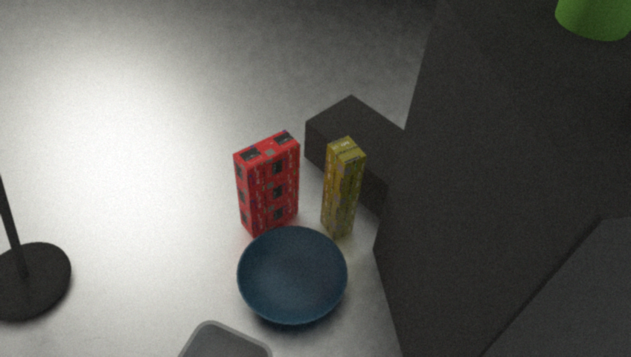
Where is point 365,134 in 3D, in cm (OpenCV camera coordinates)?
(8.7, -7.6, 80.6)

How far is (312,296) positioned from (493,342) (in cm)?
33.8

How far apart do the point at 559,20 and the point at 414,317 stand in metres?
0.372

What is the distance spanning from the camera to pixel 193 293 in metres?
0.696

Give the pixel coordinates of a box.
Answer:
[268, 182]

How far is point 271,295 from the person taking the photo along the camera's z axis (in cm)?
69.5

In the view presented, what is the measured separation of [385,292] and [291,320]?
6.06 inches

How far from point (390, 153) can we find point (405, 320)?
0.920 feet

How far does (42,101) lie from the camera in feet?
3.140

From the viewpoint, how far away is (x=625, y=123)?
319 mm

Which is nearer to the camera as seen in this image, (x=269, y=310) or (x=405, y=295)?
(x=405, y=295)

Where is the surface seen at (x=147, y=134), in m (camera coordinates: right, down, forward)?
(-0.329, -0.085, 0.909)

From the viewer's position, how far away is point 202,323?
627 millimetres

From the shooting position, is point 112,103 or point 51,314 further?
point 112,103

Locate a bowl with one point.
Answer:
[292, 274]

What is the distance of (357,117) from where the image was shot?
2.735ft

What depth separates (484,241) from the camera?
388 mm

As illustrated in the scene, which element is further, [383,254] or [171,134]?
[171,134]

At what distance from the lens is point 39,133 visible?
897 millimetres
